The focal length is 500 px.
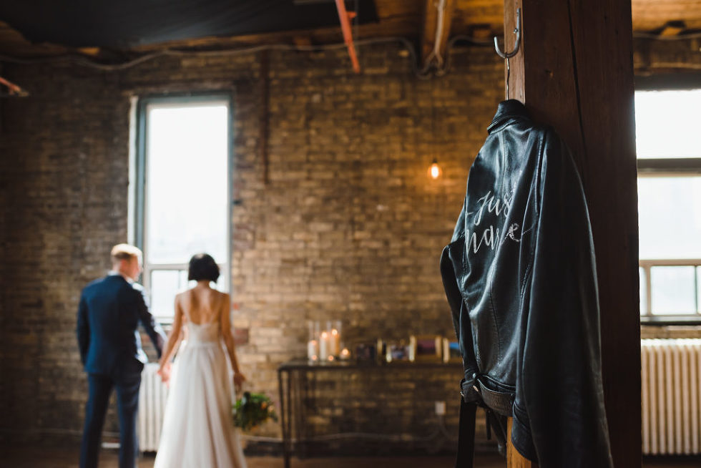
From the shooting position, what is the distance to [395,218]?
15.9 feet

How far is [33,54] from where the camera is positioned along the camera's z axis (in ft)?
17.2

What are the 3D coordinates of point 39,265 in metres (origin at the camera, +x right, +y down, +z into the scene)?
(-3.24, 0.33, 5.18)

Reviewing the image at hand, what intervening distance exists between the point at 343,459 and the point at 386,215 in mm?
2325

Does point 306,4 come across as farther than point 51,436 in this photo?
No

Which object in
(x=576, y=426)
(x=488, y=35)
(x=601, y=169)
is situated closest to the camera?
(x=576, y=426)

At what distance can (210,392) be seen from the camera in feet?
12.5

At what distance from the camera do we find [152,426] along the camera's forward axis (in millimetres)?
4746

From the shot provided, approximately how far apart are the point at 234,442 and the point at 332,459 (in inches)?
45.5

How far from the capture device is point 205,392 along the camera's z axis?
12.5 ft

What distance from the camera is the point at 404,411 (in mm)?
4727

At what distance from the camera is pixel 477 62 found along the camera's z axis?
4875 millimetres

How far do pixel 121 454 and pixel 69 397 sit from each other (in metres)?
1.64

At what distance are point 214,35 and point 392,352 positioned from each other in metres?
3.18

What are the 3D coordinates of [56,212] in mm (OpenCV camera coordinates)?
(-3070, -228, 5188)

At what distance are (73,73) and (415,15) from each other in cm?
360

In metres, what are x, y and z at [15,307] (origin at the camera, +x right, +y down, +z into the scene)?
(-3.51, 0.77, 5.20)

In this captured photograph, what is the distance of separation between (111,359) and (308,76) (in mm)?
3145

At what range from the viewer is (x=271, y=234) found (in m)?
4.93

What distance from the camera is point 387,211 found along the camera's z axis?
15.9 ft

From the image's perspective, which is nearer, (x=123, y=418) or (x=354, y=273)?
(x=123, y=418)

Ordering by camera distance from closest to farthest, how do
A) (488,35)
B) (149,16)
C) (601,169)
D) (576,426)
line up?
(576,426) → (601,169) → (149,16) → (488,35)

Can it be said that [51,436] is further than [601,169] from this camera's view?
Yes
